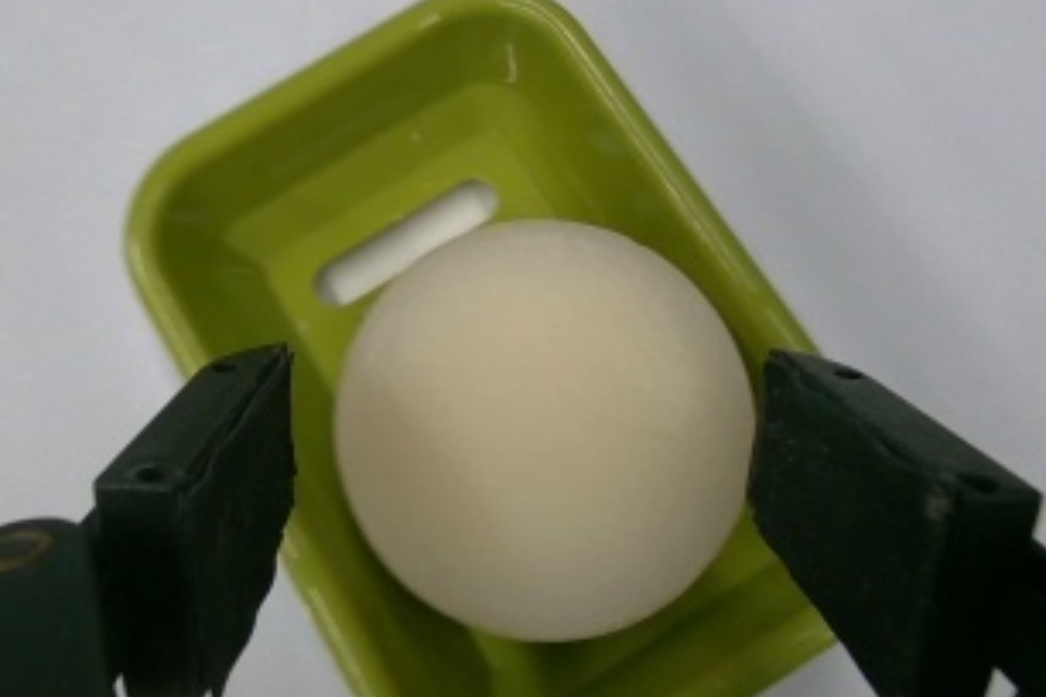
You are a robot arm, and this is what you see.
0.03 metres wide hole, the cream ball seen at 545,428 pass or not
True or false?
=> False.
The green dish seen at 223,220 — depth?
=> 0.146 metres.
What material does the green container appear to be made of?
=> The green container appears to be made of glossy plastic.
i need the depth for the cream ball seen at 545,428
=> 0.113 metres.
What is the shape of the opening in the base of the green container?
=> An elongated slot with rounded ends.
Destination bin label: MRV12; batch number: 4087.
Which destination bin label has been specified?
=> The specified destination bin label is MRV12.
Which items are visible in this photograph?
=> A pale ball, a green tray and two dark gripper fingers are visible on a light surface.
